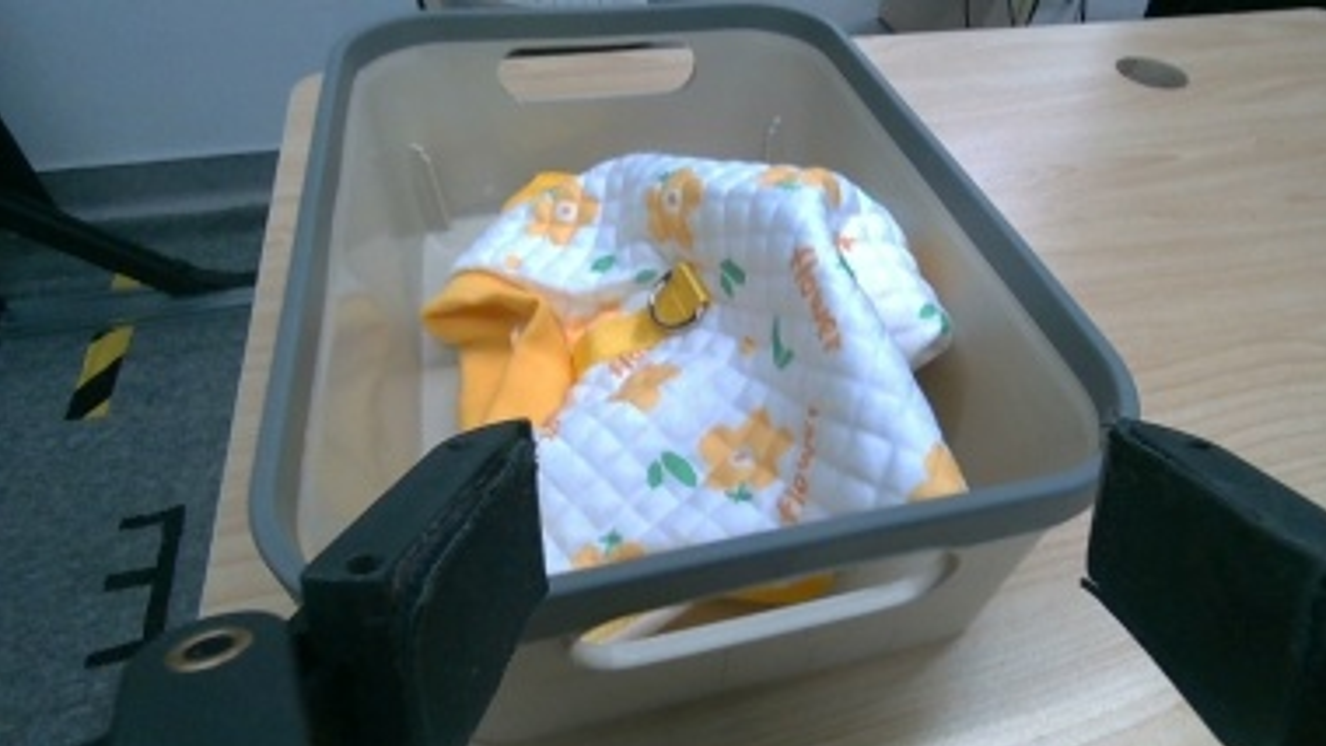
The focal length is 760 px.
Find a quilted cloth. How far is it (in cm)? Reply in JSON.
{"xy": [746, 429], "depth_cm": 21.9}
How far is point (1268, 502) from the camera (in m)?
0.07
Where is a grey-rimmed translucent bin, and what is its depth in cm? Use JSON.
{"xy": [739, 82], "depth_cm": 34.1}
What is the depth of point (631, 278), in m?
0.27
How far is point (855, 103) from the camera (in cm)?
29.7
